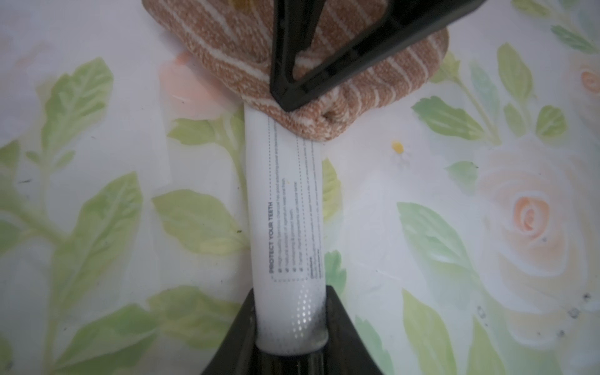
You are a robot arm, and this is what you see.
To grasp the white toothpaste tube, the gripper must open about 32 millimetres.
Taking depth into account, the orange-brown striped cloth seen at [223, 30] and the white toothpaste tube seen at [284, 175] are 75 millimetres apart.
